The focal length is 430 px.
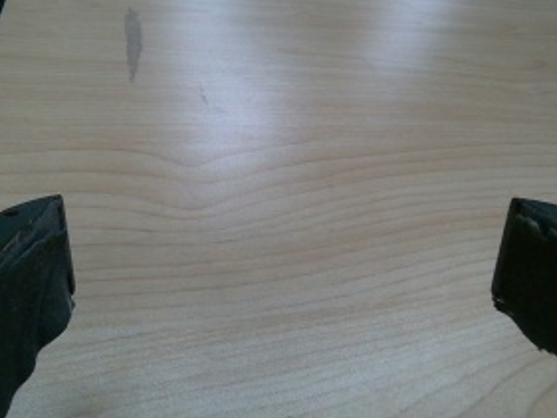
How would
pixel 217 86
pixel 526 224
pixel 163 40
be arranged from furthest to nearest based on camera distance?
pixel 163 40
pixel 217 86
pixel 526 224

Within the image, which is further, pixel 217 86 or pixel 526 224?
pixel 217 86

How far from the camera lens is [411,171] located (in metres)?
0.201

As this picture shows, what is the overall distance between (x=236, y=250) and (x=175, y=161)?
4.9 cm

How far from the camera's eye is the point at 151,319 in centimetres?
11.9

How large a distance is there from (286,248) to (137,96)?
0.104 meters

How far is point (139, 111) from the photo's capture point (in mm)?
186

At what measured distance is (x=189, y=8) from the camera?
27.7 cm

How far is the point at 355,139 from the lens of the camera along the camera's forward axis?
8.21 inches

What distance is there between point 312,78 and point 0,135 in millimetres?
161

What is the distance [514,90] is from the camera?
0.966ft

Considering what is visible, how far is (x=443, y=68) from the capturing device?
0.295 meters

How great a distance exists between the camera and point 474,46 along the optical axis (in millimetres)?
338

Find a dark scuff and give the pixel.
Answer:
(131, 36)

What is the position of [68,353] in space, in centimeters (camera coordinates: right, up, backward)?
(-5.5, -3.8, -10.7)

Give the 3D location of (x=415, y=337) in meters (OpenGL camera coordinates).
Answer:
(0.042, -0.040, -0.137)

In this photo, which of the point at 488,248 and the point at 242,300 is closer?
the point at 242,300

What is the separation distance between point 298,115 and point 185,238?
0.324 ft
